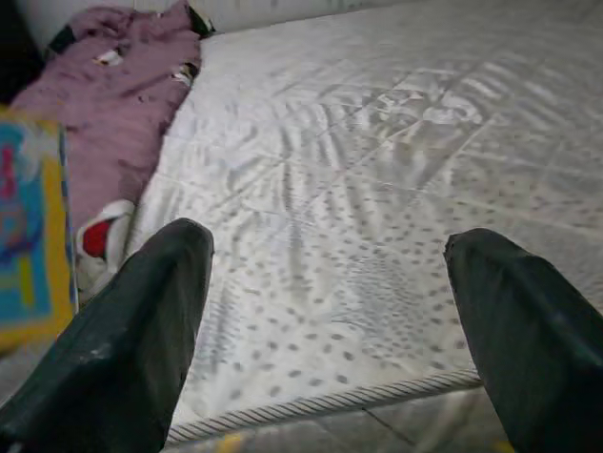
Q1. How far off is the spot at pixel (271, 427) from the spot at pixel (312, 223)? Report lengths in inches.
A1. approximately 8.1 in

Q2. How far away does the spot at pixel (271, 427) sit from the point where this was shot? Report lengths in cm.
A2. approximately 24.6 cm

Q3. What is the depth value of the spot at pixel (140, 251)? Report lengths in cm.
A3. approximately 7.8 cm

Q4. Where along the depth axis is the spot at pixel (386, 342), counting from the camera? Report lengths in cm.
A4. approximately 28.0 cm

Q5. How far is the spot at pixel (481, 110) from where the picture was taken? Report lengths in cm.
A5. approximately 56.4 cm

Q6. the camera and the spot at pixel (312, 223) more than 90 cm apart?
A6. no

